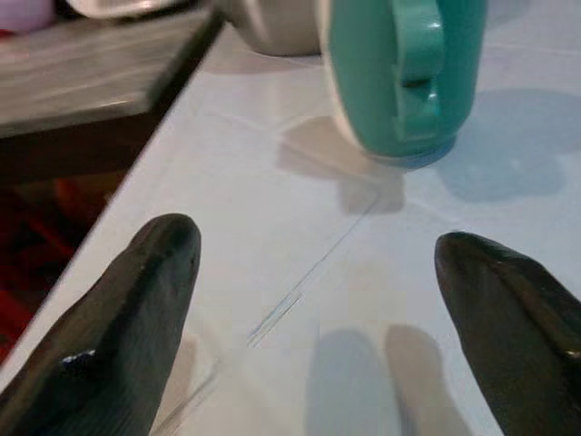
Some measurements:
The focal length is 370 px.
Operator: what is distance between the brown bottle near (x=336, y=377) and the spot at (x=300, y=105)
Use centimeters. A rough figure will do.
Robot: I don't see the brown bottle anywhere in the frame.
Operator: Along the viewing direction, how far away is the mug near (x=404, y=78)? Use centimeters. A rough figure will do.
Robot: Maybe 14 centimetres.
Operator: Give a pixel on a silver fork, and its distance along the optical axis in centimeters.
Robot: No silver fork in view, so I can't say.
